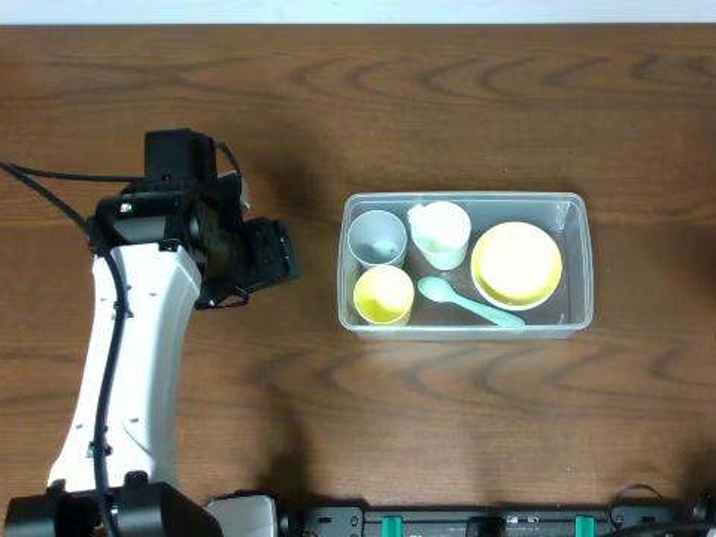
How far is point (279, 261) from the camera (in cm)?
68.5
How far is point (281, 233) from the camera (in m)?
0.716
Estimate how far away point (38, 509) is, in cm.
38.7
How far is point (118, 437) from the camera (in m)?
0.413
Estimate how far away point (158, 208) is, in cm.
51.4
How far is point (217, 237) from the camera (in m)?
0.568
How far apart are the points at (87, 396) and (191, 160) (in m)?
0.238
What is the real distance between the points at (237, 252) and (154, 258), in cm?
16.1
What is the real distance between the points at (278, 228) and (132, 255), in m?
0.236
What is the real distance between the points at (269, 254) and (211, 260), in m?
0.091
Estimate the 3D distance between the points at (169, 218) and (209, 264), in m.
0.100
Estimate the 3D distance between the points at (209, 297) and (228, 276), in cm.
5.5
